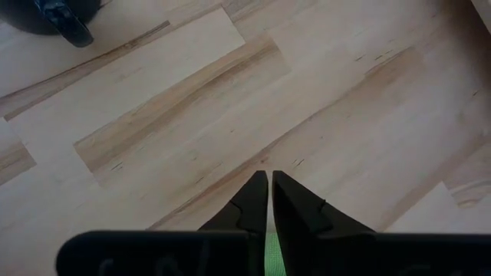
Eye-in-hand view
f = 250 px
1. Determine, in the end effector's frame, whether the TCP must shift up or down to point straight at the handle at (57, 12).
up
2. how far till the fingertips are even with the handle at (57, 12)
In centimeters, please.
7.5 centimeters
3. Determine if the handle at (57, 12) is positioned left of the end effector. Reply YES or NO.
YES
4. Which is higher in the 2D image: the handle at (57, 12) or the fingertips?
the handle at (57, 12)
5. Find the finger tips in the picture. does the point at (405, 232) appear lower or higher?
lower
